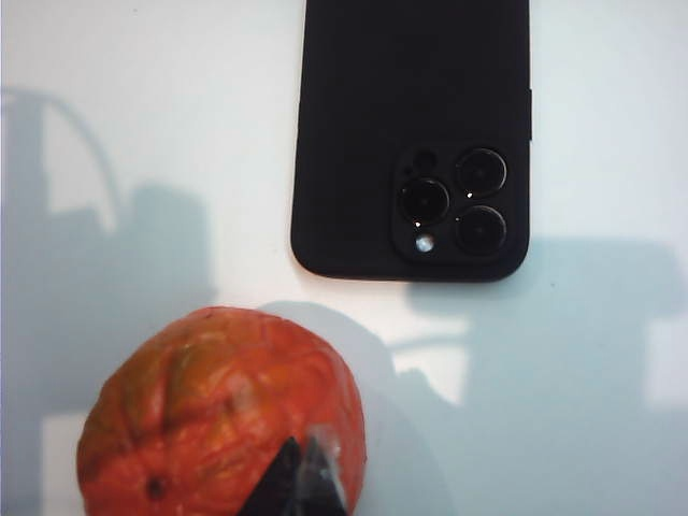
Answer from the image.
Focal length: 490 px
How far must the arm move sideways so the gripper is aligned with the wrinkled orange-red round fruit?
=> Left by 0.025 m.
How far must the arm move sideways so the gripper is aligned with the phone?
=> Right by 0.028 m.
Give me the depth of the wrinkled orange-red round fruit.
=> 0.104 m.
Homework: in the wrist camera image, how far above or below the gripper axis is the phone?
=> Up by 0.028 m.
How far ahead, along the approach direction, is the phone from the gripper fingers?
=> 0.099 m.
